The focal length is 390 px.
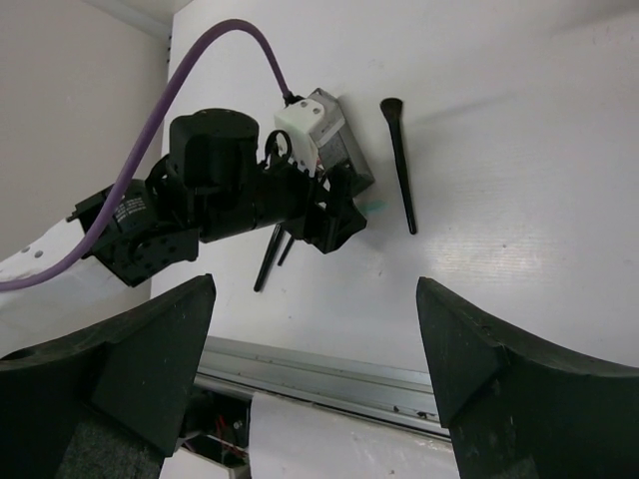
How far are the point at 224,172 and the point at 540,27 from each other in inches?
13.61

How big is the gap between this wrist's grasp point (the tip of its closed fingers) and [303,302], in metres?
0.407

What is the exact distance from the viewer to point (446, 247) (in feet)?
1.405

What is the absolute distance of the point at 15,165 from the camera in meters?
0.704

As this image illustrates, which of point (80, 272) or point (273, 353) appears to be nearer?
point (80, 272)

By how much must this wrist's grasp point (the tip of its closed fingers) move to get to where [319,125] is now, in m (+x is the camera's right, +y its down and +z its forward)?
(-0.002, -0.122, 0.211)

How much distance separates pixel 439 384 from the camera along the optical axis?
0.119 m

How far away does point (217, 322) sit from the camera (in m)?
0.664

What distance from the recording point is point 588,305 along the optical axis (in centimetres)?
34.2

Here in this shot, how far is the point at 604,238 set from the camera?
33.9 centimetres

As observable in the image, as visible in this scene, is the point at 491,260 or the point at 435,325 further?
the point at 491,260

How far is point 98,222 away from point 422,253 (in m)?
0.320

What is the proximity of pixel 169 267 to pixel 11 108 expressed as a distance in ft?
1.316

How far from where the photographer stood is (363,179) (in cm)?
47.8

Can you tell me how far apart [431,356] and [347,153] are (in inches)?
14.77

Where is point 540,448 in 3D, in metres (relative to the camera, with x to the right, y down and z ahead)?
(0.036, 0.036, 0.065)

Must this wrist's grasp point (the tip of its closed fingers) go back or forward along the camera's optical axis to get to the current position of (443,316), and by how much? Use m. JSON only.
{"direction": "back", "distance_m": 0.034}

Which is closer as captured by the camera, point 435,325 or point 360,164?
point 435,325

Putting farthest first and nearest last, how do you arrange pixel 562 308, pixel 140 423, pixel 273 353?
1. pixel 273 353
2. pixel 562 308
3. pixel 140 423

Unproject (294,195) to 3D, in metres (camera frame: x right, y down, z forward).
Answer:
(-0.036, -0.043, 0.411)

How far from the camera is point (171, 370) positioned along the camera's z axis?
0.367 ft

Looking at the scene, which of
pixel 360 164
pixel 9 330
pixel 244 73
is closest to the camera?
pixel 9 330

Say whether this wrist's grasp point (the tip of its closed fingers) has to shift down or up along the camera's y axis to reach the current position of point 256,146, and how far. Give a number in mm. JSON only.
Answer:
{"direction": "up", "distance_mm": 95}

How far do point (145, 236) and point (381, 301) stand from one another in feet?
0.904

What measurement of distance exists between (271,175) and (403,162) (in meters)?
0.166

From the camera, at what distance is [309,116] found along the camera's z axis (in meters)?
0.363

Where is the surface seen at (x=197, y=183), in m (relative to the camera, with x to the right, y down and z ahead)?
(-0.108, -0.044, 0.321)
